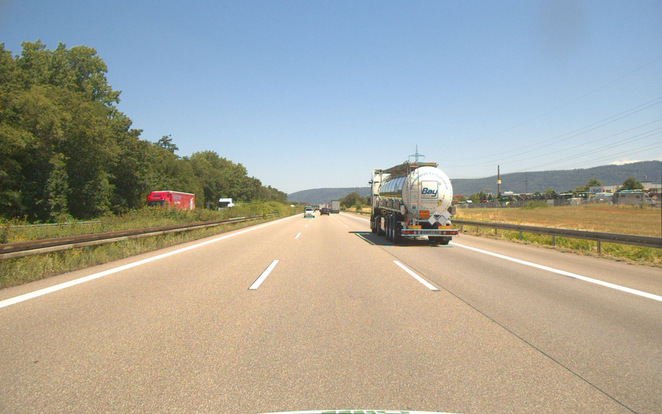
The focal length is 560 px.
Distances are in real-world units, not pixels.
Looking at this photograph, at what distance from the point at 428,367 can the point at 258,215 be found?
51.2 m

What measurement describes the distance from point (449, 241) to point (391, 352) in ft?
60.5

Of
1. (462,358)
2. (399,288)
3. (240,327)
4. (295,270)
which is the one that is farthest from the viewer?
(295,270)

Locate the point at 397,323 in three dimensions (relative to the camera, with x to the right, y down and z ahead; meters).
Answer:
(0.83, 1.53, 7.52)

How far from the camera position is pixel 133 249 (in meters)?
17.7

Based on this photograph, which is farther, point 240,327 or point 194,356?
point 240,327

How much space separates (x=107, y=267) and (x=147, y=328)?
25.7 feet

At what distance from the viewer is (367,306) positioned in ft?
28.8

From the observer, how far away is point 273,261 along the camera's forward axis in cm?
1593

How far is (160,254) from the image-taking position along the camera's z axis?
1842 cm

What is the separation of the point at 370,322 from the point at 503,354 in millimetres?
2200

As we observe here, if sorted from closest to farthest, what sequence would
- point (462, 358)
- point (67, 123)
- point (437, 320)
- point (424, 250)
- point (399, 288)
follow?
point (462, 358) < point (437, 320) < point (399, 288) < point (424, 250) < point (67, 123)

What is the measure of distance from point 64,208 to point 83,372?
66121mm

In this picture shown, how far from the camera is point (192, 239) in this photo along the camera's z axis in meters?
25.3

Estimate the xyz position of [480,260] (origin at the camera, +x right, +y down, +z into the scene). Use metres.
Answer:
(4.39, 1.64, 16.98)

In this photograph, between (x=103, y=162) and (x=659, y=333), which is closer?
(x=659, y=333)

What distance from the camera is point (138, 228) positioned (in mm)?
22021

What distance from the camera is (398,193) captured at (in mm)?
25223

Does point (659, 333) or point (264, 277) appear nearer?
point (659, 333)

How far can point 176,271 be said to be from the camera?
44.1 ft

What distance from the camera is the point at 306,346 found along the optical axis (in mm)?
6206

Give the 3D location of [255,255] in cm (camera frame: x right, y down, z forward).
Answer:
(-261, 159, 1796)

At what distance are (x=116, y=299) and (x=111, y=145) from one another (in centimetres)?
6943
